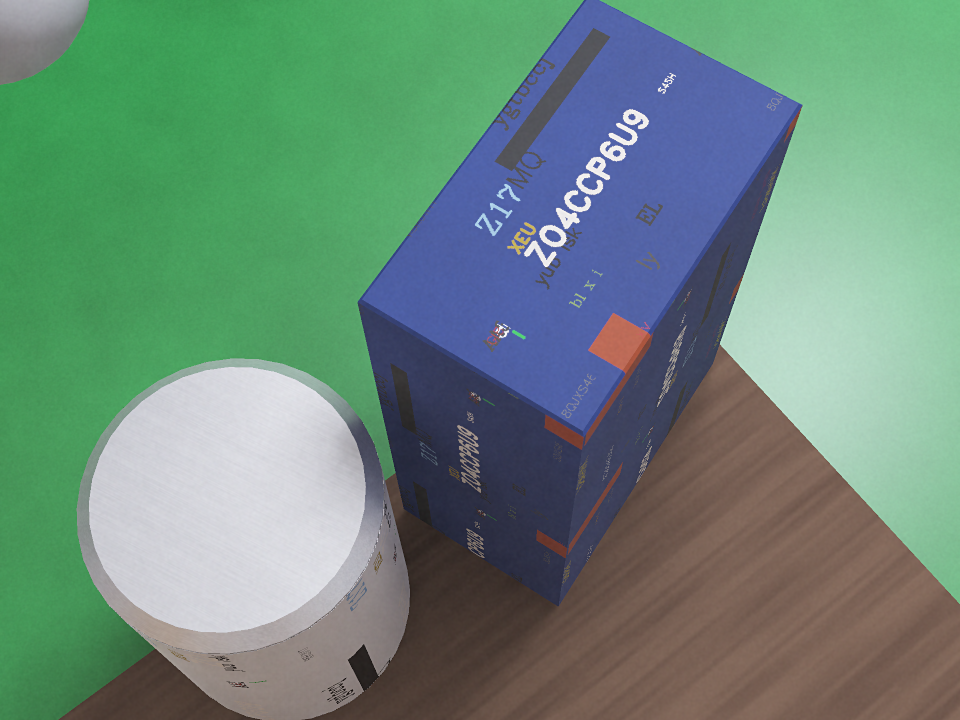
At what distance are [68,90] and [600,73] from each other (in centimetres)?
25.8

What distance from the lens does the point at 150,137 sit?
0.508m

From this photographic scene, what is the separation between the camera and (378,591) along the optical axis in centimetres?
36.5

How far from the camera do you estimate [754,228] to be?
37.1cm

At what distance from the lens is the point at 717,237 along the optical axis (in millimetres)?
317

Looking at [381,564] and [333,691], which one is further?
[333,691]

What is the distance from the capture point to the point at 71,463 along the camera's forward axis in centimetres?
46.1

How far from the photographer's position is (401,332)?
309 millimetres

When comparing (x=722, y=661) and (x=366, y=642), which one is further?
(x=722, y=661)

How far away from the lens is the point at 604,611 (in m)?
0.439

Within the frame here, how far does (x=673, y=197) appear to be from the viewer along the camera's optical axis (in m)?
0.318

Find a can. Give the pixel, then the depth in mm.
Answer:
[248, 537], 336 mm

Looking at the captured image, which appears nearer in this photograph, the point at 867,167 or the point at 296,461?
the point at 296,461

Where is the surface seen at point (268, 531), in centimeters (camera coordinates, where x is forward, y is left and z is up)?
(33.7, 5.0, -4.0)

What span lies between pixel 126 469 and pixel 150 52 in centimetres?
22.9

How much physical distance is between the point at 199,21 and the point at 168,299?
113mm

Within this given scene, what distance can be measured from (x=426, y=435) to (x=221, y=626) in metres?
0.072

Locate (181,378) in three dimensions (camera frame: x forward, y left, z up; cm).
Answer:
(35.2, 7.4, -0.5)
